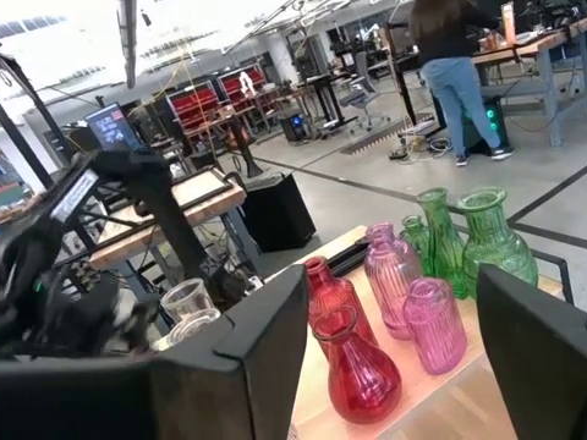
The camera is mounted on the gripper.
Q1. What 3D move, in the hand's own frame, puts the fingertips on the pink vase seen at x=432, y=315 in m? A rough figure will do.
A1. 0.06m right; 0.16m down; 0.21m forward.

Q2. What 3D move, in the hand's own frame, puts the fingertips on the red vase seen at x=332, y=291 in m? A rough figure will do.
A2. 0.03m left; 0.16m down; 0.25m forward.

Q3. is the wide round lip seen at x=486, y=196 left of the jaws
Answer yes or no.
A3. No.

Q4. how far forward along the tool axis is the wide round lip seen at x=486, y=196 relative to the finger tips
Use m. A rough figure will do.
A4. About 0.28m.

